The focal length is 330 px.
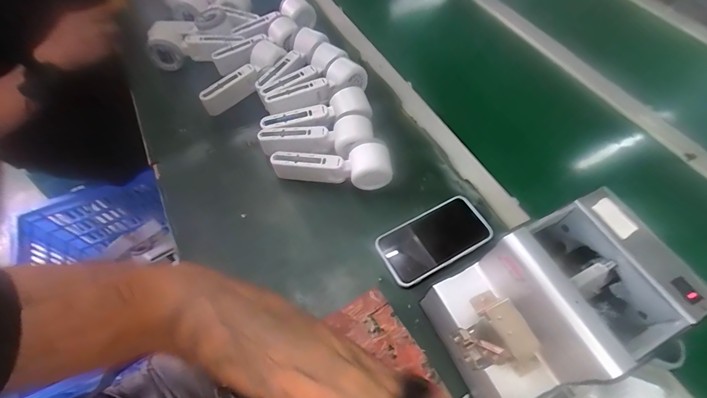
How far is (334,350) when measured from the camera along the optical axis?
0.773 feet

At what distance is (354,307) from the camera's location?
1.168 feet

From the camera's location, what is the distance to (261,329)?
24.2 cm

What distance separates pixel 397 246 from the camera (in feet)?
1.41

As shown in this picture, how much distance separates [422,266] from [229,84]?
1.375 feet

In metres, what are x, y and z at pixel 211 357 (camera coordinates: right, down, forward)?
(-0.103, 0.115, 0.237)

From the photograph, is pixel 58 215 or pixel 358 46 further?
pixel 58 215

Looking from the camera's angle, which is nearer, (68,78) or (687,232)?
(687,232)

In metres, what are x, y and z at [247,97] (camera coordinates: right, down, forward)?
(-0.185, -0.176, 0.570)

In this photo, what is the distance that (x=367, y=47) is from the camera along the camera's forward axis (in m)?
0.62

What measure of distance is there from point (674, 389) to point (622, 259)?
7.66 inches

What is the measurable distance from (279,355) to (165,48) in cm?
58.3

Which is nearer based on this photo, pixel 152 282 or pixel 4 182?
pixel 152 282

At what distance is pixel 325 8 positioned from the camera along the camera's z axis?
67.0 cm

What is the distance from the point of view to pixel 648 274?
10.66 inches

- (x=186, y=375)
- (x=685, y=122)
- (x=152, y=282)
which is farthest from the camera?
(x=685, y=122)

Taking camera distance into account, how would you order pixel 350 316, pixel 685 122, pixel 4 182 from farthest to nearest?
pixel 4 182
pixel 685 122
pixel 350 316

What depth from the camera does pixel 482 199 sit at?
1.548 feet

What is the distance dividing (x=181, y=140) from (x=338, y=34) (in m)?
0.38

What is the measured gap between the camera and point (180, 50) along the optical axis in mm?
585

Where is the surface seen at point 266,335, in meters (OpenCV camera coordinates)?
(-0.063, 0.100, 0.239)

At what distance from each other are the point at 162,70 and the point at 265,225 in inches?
15.34

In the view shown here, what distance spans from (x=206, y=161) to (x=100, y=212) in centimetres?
57.8
